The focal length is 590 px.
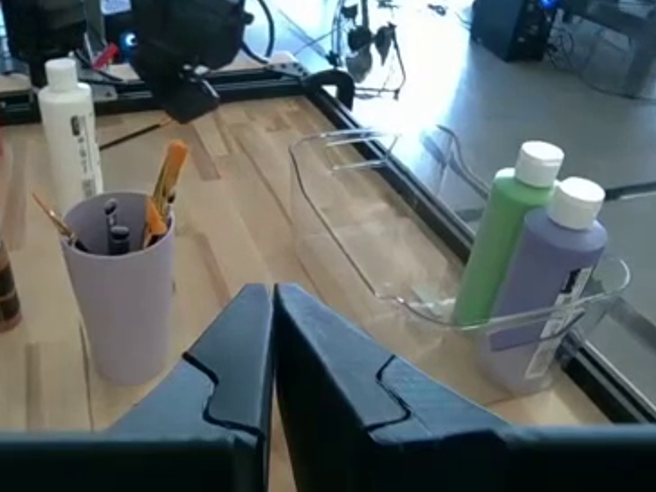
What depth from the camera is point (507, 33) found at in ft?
10.941

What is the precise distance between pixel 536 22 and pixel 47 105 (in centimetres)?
329.8

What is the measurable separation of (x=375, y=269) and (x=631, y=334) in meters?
1.465

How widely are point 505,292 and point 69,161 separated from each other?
39.1 centimetres

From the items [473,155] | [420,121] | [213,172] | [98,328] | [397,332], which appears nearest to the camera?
[98,328]

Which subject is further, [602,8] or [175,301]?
[602,8]

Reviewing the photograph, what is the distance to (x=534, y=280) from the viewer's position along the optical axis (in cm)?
41.7

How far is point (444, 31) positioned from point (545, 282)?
3.644 meters

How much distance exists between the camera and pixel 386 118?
272.8 cm

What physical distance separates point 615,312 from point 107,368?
5.720 ft

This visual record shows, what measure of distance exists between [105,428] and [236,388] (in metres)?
0.374

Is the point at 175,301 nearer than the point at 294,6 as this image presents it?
Yes

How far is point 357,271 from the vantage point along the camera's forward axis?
1.849 ft

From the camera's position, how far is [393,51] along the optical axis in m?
3.068

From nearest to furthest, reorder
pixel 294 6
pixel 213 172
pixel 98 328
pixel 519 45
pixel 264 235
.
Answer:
pixel 98 328 → pixel 264 235 → pixel 213 172 → pixel 519 45 → pixel 294 6

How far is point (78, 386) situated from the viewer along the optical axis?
416 mm

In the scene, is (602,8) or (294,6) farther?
(294,6)

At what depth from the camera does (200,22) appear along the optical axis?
0.559 metres

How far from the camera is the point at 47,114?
1.606ft

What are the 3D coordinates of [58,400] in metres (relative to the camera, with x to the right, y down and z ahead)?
(-0.196, 0.114, 0.404)

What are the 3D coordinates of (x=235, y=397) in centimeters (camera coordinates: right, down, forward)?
(-1.0, 1.7, 6.5)

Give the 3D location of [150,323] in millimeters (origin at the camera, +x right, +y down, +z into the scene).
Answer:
(-126, 55, 403)

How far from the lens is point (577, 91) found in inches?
124.45
